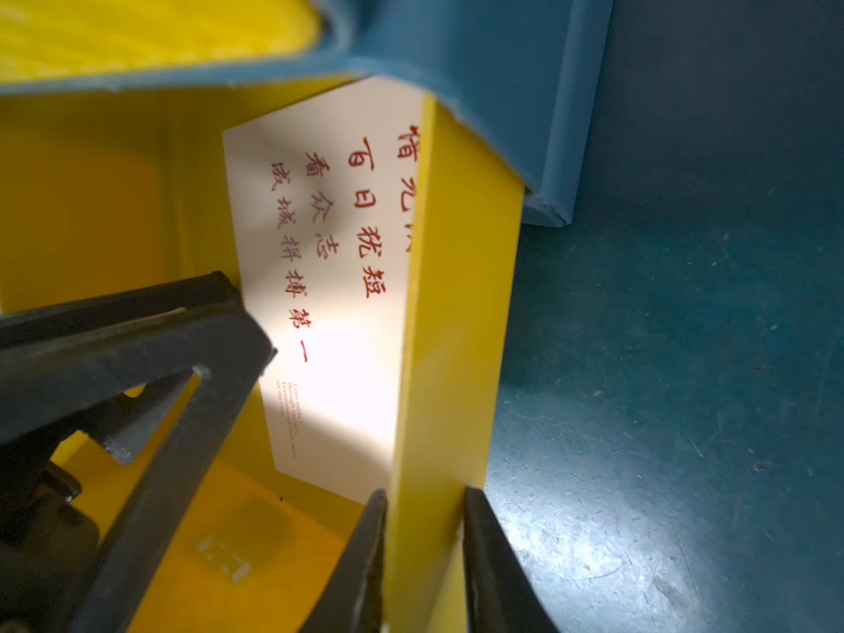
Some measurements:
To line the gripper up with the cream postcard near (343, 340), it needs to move 2.9 cm left.
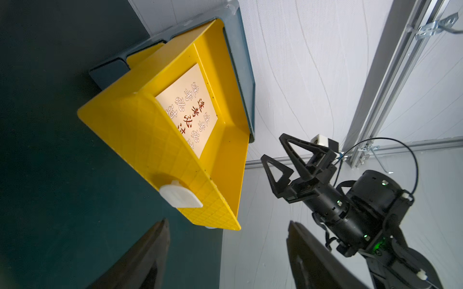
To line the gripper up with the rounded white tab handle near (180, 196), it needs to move 4.2 cm left.
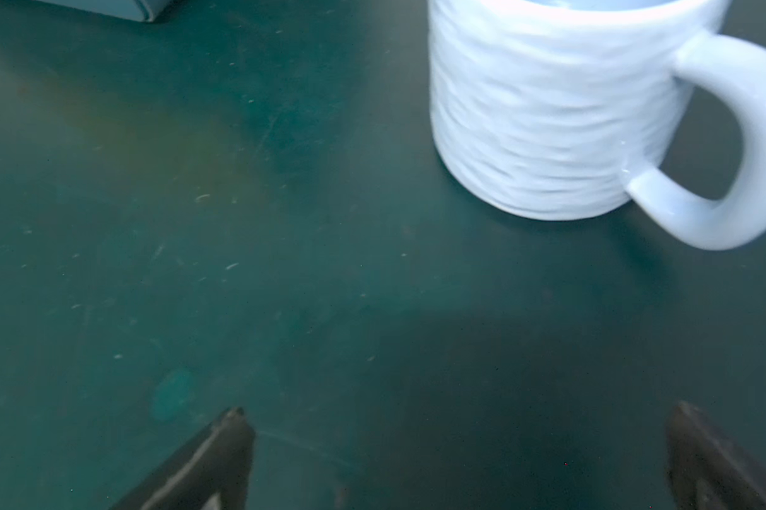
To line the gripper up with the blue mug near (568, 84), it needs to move 3.3 cm right.
